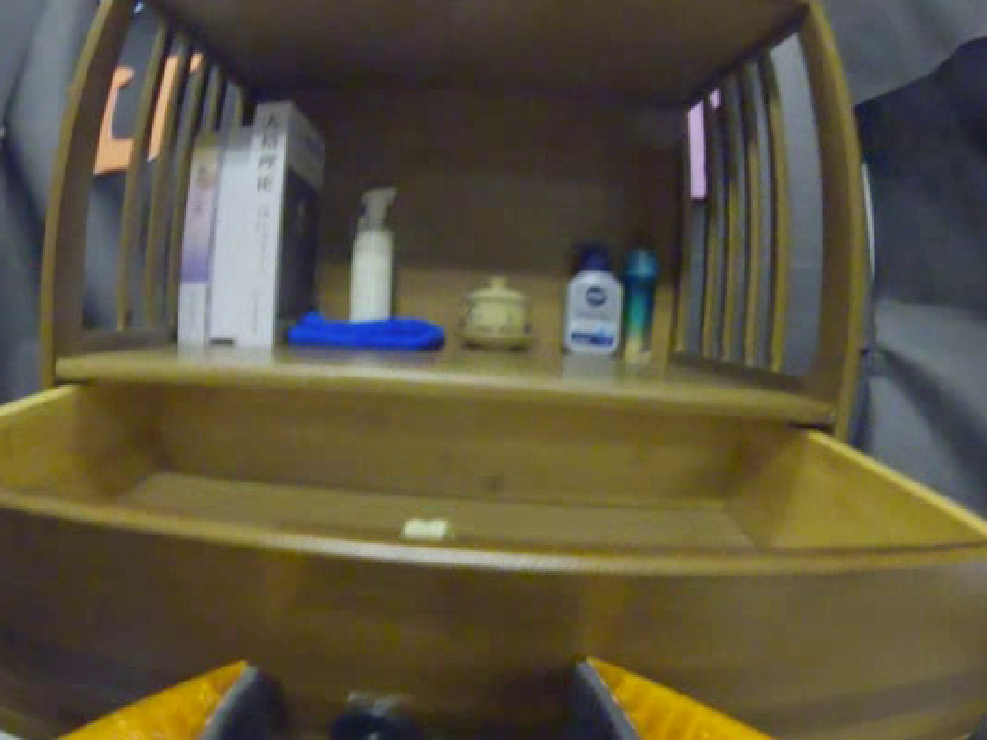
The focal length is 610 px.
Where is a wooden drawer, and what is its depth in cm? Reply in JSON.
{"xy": [434, 607], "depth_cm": 15.0}
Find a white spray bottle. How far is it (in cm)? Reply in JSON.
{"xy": [372, 255], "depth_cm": 64.1}
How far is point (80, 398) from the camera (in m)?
0.375
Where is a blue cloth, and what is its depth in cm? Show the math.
Location: (365, 331)
Endpoints: (288, 333), (444, 341)
Apparent size = √((444 − 288)² + (341 − 333)²) = 156 px
Real size ≈ 14.9 cm
Depth = focal length × real size ÷ apparent size = 610 × 14.9 ÷ 156 = 58.3 cm
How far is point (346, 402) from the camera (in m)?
0.444
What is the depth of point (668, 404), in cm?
35.8
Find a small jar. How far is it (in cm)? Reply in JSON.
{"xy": [497, 315], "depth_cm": 62.7}
